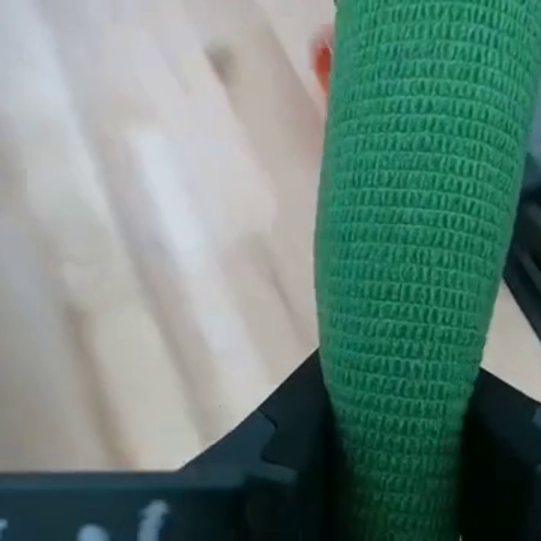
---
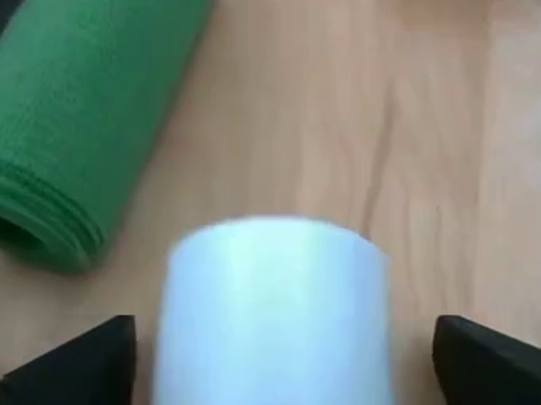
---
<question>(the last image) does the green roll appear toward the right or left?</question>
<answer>left</answer>
